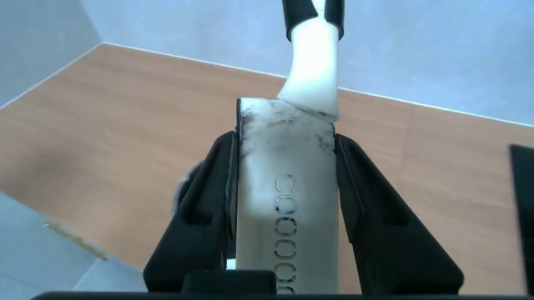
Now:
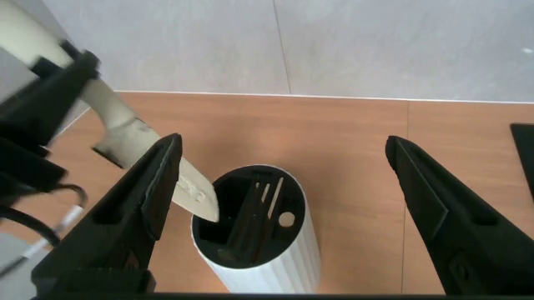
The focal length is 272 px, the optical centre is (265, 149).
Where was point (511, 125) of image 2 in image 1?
[511, 146]
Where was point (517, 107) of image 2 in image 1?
[519, 128]
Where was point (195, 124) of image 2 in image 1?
[190, 93]
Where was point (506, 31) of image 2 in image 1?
[529, 48]
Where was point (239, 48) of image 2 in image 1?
[248, 19]
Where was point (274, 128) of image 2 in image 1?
hidden
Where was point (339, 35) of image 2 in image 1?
[356, 23]
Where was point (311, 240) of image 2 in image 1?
hidden
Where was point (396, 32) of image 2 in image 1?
[416, 30]
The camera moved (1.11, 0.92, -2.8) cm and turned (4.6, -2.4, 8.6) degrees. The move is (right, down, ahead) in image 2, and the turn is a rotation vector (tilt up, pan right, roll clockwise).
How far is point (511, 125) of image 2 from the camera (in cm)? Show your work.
Same point in image 1: (511, 146)
Lens distortion: too large to triangulate
Depth by eye: about 60.2 cm
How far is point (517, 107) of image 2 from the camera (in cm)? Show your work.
Same point in image 1: (519, 128)
Lens distortion: too large to triangulate
Depth by eye: about 63.2 cm
